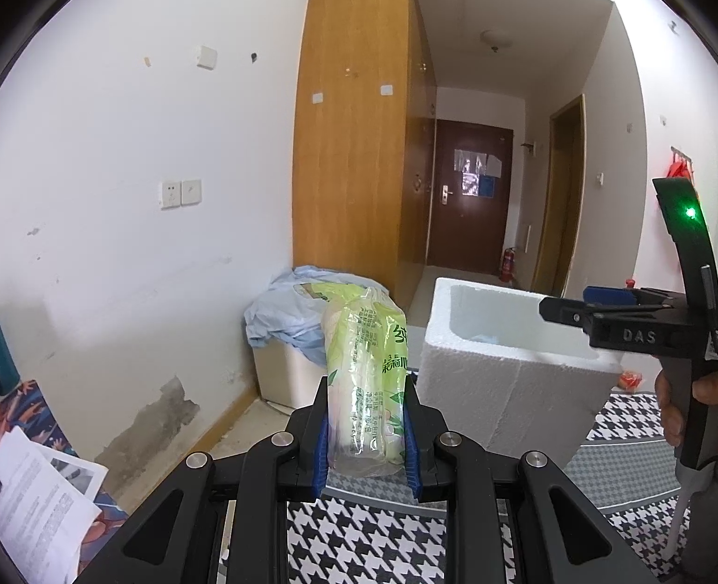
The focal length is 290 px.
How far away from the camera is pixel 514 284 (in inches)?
126.94

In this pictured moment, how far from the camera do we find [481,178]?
10.876 ft

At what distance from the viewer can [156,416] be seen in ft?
2.428

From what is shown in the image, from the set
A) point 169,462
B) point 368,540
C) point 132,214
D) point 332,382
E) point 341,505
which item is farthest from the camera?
point 169,462

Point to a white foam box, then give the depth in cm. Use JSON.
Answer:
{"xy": [503, 387], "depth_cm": 18.8}

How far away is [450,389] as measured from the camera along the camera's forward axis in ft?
0.664

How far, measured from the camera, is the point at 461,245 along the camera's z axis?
3.685 m

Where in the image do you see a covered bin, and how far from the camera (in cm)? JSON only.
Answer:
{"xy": [289, 331], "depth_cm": 111.7}

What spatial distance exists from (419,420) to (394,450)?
0.044ft

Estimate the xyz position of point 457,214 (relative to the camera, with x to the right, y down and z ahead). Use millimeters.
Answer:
(1295, -1040, 3565)

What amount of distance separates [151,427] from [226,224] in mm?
811

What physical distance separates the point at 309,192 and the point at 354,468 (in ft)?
4.946

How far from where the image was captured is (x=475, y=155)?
3236 millimetres

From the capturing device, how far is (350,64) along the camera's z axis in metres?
1.143

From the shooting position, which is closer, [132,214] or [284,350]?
[132,214]

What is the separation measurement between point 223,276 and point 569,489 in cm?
119.3

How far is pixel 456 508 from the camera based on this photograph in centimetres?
5.0

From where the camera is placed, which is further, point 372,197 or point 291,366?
point 372,197

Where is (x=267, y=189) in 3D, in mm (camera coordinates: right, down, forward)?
(-433, -488, 1257)

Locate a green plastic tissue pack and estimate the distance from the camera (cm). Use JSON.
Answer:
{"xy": [365, 373], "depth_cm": 10.2}
